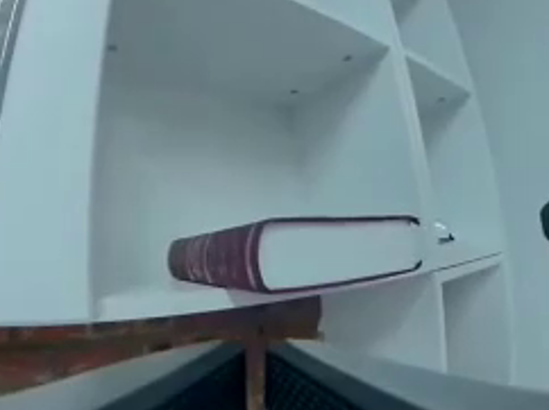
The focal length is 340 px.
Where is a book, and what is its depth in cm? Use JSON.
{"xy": [286, 254], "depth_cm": 20.5}
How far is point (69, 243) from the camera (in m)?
0.179
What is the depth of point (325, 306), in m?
0.563
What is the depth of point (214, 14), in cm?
38.6
